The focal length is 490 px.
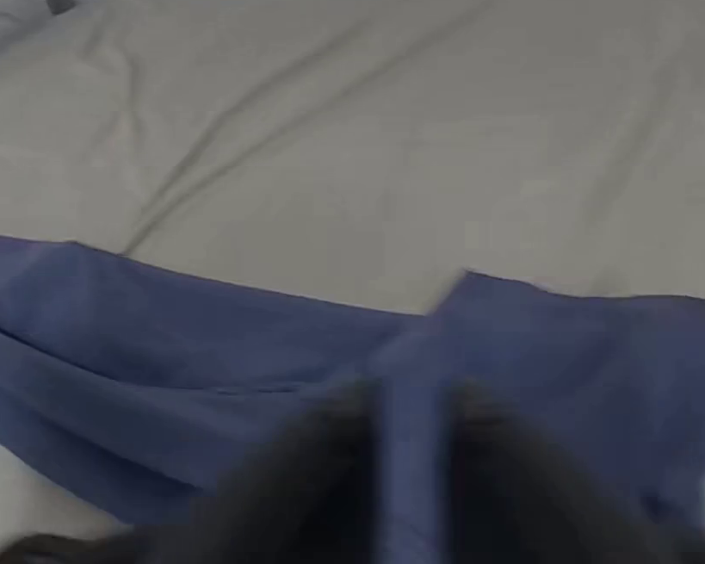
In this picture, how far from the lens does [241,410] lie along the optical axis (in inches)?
9.91

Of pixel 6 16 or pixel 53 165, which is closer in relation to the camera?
pixel 53 165

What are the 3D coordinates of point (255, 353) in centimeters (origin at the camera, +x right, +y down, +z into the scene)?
(-6.0, 4.6, 30.4)

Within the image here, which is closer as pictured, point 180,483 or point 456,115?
point 180,483

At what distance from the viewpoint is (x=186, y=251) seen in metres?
0.38

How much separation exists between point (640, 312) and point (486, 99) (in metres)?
0.28

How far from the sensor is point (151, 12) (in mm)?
895

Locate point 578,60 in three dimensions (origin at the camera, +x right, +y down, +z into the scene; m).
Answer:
(0.239, -0.227, 0.440)

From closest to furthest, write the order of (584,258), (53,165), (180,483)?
(180,483)
(584,258)
(53,165)

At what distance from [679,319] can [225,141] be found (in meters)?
0.42

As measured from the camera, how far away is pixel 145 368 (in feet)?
1.01

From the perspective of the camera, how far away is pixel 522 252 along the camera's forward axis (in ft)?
1.03

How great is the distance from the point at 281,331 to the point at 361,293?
0.189 feet

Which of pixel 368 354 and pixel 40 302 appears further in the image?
pixel 40 302

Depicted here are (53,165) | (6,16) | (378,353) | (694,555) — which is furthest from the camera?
(6,16)

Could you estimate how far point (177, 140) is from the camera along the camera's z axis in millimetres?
491

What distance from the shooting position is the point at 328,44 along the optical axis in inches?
22.76

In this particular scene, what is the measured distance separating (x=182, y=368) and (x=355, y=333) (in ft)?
0.37

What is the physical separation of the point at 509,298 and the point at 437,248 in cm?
7.7

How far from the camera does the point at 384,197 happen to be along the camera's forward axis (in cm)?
37.7

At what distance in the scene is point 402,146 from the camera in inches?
16.16

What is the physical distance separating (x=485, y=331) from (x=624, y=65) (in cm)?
35.9

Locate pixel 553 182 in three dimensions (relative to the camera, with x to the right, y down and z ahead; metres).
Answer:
(0.152, -0.072, 0.343)
